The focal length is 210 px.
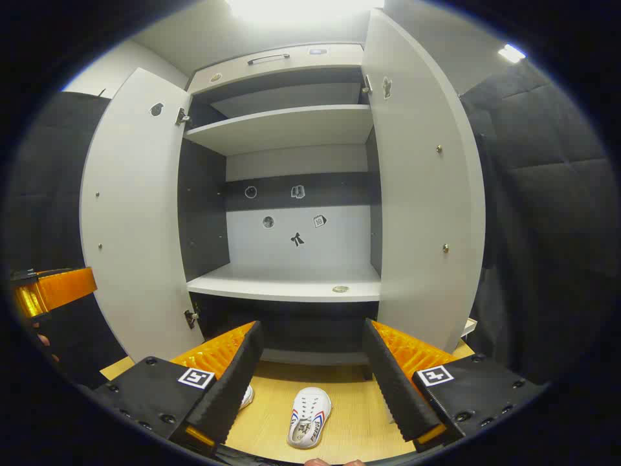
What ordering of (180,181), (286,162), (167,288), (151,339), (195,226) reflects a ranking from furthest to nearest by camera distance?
(286,162)
(195,226)
(180,181)
(167,288)
(151,339)

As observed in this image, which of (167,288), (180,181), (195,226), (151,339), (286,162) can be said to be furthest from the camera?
(286,162)

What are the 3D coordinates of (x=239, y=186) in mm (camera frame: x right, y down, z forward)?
(-249, -187, 676)

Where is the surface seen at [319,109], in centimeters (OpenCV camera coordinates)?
(2.0, -30.7, 37.6)

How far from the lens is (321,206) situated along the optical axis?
0.659 metres

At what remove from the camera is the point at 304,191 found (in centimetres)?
65.9

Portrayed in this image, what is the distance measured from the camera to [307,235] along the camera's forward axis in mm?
671

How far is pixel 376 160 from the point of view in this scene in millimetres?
480

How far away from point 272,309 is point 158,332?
406mm

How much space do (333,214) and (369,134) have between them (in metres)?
0.308

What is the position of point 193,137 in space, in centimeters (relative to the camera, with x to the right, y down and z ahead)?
(-30.5, -28.6, 42.5)

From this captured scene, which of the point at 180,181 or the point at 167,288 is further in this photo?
the point at 180,181

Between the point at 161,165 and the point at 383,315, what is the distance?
554 mm

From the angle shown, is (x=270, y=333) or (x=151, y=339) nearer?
(x=151, y=339)

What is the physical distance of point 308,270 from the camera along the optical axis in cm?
56.1

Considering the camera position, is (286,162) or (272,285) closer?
(272,285)

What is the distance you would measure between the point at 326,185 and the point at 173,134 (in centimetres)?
48.5

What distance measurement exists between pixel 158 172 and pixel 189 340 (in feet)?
1.449

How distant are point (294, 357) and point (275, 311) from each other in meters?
0.242

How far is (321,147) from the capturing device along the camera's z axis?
2.095ft

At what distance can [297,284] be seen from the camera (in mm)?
445

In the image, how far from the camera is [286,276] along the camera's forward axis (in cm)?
51.5

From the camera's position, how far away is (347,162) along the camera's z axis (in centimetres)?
63.6
